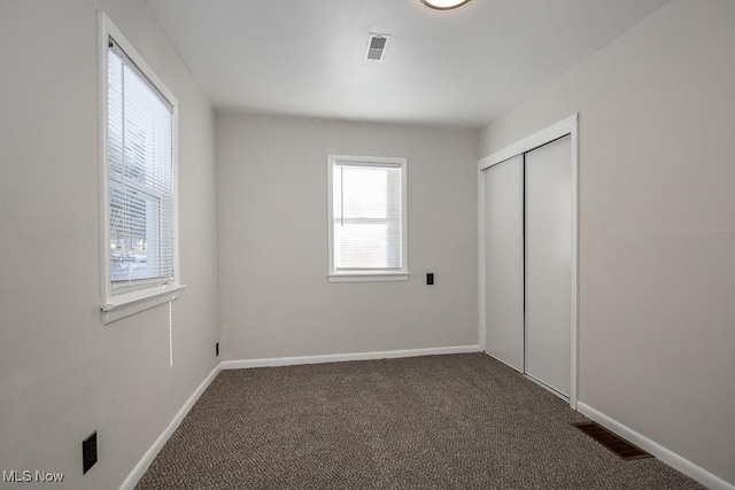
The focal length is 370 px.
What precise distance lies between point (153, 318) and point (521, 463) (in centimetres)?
223

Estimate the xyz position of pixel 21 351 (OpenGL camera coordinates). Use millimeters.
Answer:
(-1046, -323, -1119)

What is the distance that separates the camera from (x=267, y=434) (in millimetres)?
2395

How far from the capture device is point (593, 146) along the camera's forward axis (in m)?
2.57

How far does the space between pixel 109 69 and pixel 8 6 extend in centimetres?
58

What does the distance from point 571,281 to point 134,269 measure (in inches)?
115

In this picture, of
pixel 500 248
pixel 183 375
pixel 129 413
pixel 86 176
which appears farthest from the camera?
pixel 500 248

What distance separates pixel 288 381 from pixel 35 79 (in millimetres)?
2805

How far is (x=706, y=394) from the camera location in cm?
186

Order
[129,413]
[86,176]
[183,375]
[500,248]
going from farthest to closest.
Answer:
[500,248] > [183,375] > [129,413] > [86,176]

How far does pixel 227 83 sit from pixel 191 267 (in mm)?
1522

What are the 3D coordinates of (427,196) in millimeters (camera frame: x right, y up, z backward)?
(674, 539, -4141)

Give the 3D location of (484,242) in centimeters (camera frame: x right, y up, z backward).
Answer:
(131, 3, -417)

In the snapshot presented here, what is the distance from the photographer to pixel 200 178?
10.2 feet

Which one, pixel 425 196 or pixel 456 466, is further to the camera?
pixel 425 196

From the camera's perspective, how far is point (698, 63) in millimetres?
1896

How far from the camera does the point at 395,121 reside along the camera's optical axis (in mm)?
3934

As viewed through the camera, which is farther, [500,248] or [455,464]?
[500,248]

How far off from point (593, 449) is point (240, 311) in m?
3.09

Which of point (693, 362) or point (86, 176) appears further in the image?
point (693, 362)

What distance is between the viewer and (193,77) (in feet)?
9.55

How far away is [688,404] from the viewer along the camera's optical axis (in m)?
1.95

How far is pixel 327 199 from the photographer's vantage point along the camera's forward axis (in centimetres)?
390
